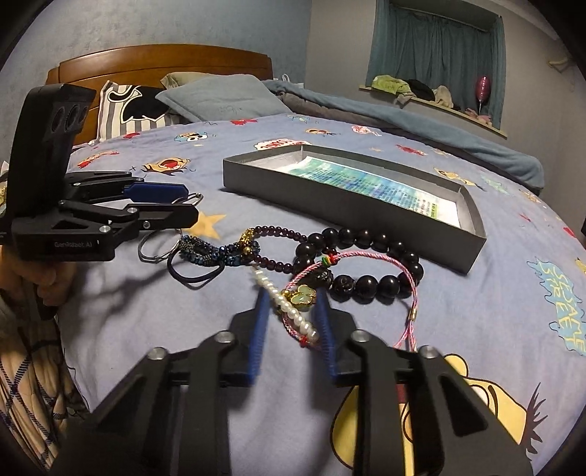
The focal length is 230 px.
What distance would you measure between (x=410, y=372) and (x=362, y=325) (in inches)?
2.10

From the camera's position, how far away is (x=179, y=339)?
112mm

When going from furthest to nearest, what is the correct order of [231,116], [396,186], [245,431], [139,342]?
[231,116] > [396,186] > [139,342] > [245,431]

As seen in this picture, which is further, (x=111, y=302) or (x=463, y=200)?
(x=463, y=200)

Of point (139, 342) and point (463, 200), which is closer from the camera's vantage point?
point (139, 342)

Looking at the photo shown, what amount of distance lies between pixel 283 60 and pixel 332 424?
2455 mm

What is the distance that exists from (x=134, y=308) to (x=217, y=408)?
0.390 ft

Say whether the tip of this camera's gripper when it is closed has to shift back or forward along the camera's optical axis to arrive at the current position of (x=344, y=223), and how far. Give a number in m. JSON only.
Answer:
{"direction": "forward", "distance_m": 0.070}

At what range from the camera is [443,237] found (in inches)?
5.82

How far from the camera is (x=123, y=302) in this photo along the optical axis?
128 mm

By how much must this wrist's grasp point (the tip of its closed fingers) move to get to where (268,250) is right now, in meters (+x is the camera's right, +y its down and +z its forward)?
(-0.017, -0.029, 0.042)

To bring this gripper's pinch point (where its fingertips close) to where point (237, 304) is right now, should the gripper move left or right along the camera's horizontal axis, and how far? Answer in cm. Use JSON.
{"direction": "left", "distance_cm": 3.4}

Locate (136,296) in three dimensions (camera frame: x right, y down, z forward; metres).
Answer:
(-0.113, 0.041, 0.135)

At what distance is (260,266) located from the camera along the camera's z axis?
0.156m

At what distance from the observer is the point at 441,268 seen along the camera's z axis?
0.500 feet

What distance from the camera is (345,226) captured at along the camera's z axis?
7.88 inches

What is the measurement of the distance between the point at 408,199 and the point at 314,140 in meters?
0.415

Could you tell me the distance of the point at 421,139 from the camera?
3.083 feet

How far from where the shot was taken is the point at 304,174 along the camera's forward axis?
0.333m

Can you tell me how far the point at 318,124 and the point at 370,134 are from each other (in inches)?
9.30

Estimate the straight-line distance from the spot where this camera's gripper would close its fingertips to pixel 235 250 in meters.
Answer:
0.066

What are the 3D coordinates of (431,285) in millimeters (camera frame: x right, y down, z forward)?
(103, 32, 139)

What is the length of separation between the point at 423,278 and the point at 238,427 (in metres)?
0.153

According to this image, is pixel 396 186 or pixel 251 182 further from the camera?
pixel 396 186

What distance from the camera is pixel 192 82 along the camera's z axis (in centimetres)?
83.3

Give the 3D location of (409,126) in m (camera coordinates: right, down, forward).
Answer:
(0.624, -0.595, 0.954)

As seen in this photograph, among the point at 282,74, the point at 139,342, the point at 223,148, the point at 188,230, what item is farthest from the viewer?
the point at 282,74
